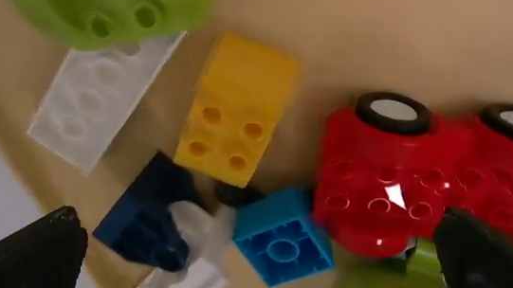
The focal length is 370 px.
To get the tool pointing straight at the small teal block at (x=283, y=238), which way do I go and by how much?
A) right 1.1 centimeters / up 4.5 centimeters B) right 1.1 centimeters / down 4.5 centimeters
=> B)
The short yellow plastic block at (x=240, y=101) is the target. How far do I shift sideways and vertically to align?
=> Left 0.6 centimeters / up 1.1 centimeters.
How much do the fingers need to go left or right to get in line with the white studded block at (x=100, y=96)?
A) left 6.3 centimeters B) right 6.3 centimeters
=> A)
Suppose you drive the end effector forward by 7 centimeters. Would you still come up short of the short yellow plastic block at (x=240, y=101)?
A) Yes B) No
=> B)
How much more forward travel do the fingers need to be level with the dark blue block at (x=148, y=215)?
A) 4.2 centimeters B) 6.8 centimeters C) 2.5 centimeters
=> A)
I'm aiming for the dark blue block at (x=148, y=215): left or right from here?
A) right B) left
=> B)
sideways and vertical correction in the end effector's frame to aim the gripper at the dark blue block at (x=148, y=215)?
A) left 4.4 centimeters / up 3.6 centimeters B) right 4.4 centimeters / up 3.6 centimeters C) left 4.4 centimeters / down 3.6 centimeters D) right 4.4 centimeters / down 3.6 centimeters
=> C)
